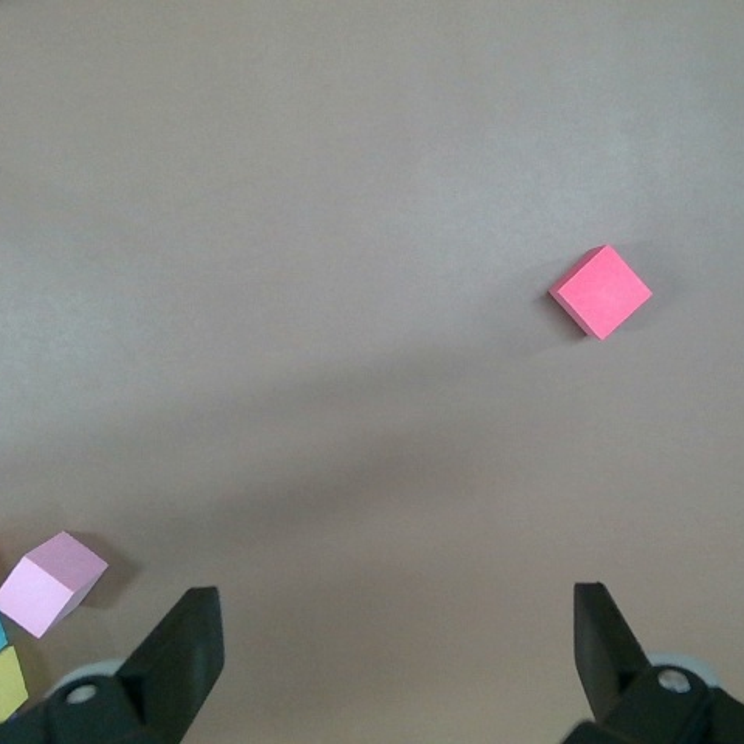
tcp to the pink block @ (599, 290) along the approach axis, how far approximately 37.1cm
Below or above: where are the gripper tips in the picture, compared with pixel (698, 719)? above
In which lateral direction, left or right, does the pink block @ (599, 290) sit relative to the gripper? right
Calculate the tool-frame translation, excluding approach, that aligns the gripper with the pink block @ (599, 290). 15.3cm to the right; 9.0cm up
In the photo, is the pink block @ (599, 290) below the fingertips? no
